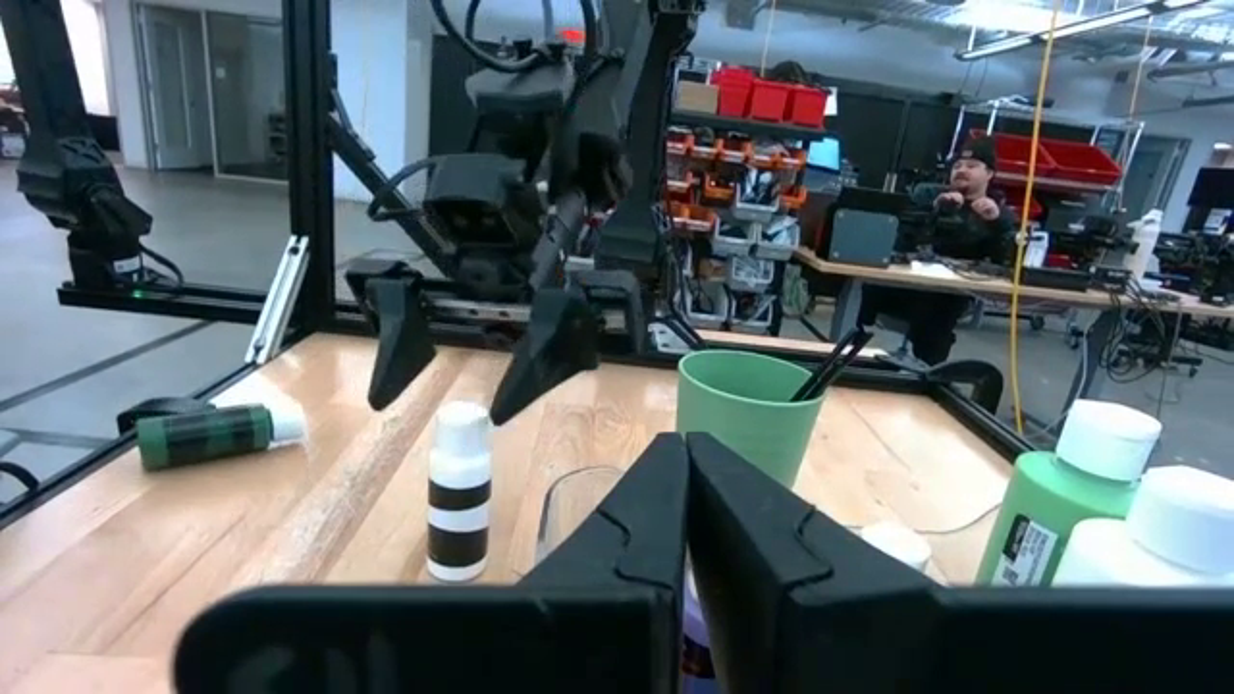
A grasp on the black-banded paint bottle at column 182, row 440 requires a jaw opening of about 3.3 centimetres.
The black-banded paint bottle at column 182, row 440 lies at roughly 41.5 centimetres from the camera.
